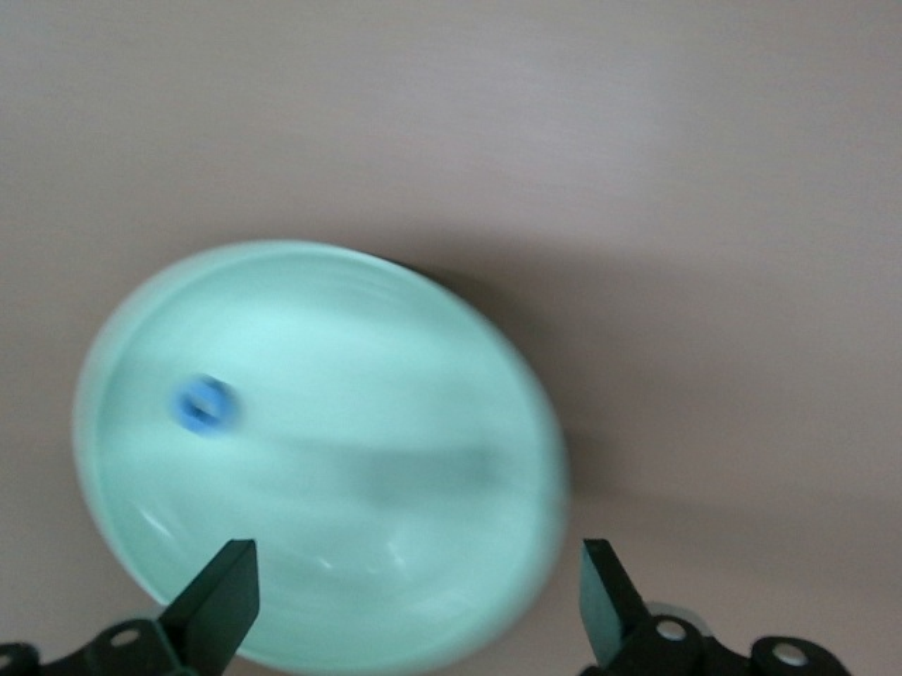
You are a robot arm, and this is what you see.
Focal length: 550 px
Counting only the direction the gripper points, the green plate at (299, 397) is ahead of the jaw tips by 0.07 metres.
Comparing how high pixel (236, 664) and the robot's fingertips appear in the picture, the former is lower.
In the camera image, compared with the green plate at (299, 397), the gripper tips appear lower.
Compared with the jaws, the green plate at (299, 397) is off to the left.
